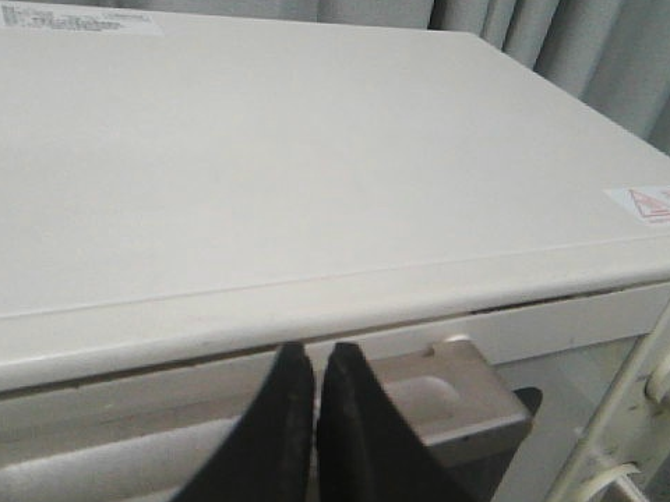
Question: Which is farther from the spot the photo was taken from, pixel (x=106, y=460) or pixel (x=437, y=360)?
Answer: pixel (x=437, y=360)

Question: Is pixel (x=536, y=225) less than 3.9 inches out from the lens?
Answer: no

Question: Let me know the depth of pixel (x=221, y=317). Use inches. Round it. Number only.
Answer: 6

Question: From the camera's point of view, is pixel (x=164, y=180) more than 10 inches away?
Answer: no

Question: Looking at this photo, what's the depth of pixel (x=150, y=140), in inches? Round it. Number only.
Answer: 8

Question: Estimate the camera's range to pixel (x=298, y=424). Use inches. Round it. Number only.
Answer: 3

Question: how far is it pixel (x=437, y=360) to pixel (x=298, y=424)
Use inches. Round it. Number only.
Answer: 4

